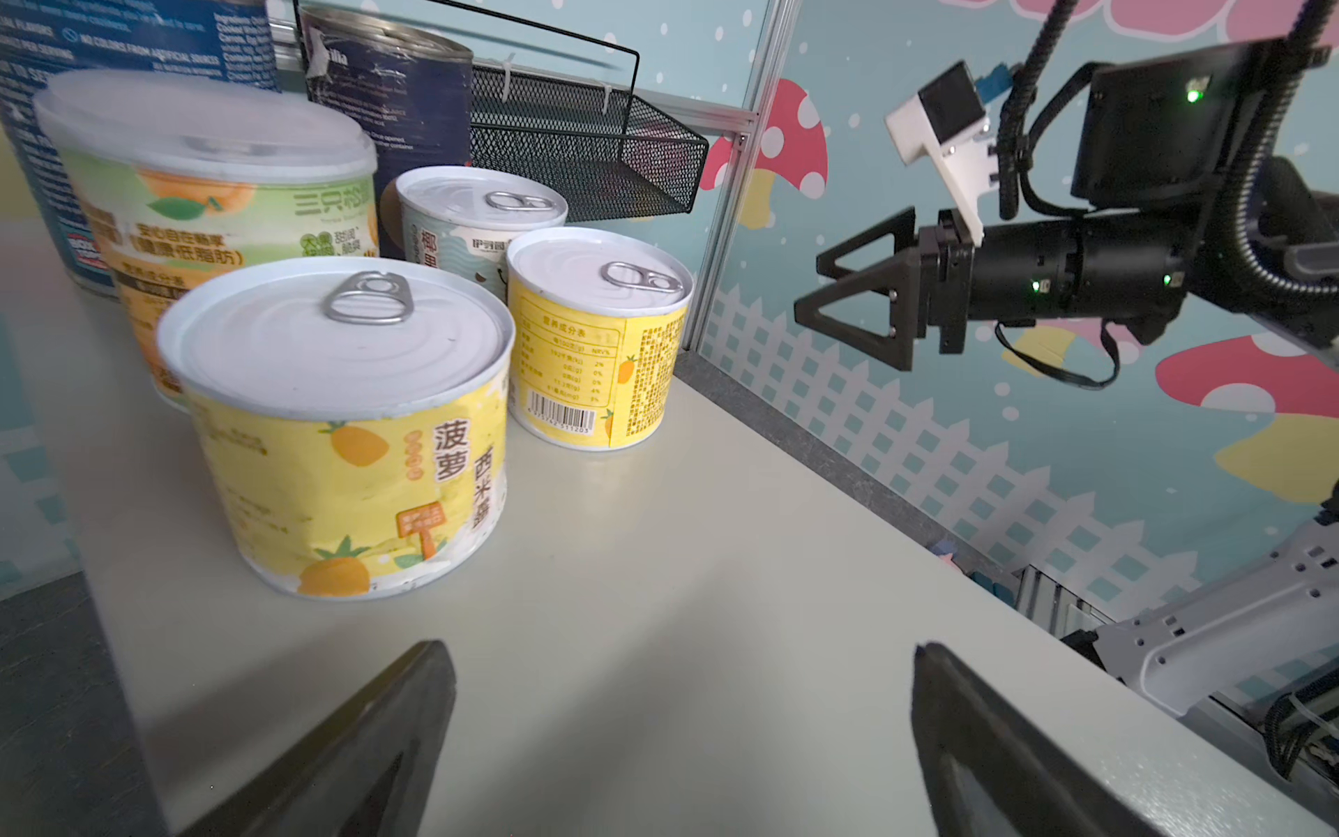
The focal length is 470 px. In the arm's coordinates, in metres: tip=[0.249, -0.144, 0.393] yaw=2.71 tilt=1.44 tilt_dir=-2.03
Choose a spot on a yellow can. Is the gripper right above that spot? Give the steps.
Yellow can: pixel (337, 361)
Spot straight below the gripper: (642, 758)
Offset right in the picture ≈ -0.086 m
Offset up in the picture ≈ 0.048 m
Picture right, in the arm's axes = (cos(yaw), sin(yaw)) = (cos(2.71), sin(2.71)) = (-0.908, 0.418)
Picture up, in the arm's axes = (-sin(yaw), cos(yaw)) = (-0.418, -0.908)
Move = offset right × picture right + offset up × picture up = -0.086 × (-0.908, 0.418) + 0.048 × (-0.418, -0.908) = (0.058, -0.080) m
Target = tip + move = (0.249, -0.144) + (0.058, -0.080) = (0.307, -0.224) m
Length of the move = √(0.058² + (-0.080)²) = 0.099 m
Lined up (within 0.02 m)? 0.099 ≥ 0.02, so no
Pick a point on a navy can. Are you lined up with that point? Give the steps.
Navy can: pixel (206, 39)
Spot straight below the gripper: (642, 758)
Offset right in the picture ≈ -0.183 m
Offset up in the picture ≈ 0.159 m
Picture right, in the arm's axes = (cos(yaw), sin(yaw)) = (cos(2.71), sin(2.71)) = (-0.908, 0.418)
Picture up, in the arm's axes = (-sin(yaw), cos(yaw)) = (-0.418, -0.908)
Move = offset right × picture right + offset up × picture up = -0.183 × (-0.908, 0.418) + 0.159 × (-0.418, -0.908) = (0.100, -0.221) m
Target = tip + move = (0.249, -0.144) + (0.100, -0.221) = (0.349, -0.365) m
Length of the move = √(0.100² + (-0.221)²) = 0.243 m
Lined up (within 0.02 m)? 0.243 ≥ 0.02, so no
